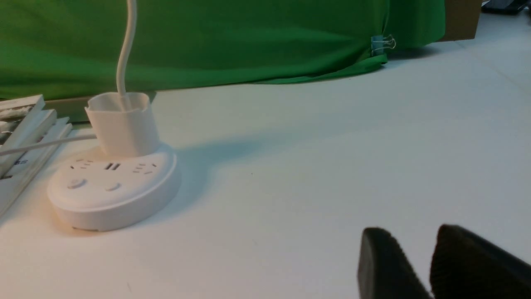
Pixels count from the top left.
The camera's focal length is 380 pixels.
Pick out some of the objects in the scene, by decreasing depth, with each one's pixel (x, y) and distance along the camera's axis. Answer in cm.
brown cardboard box: [462, 16]; 66.9 cm
green cloth: [54, 49]; 59.7 cm
white power adapter: [120, 182]; 37.3 cm
white round power strip: [94, 189]; 36.7 cm

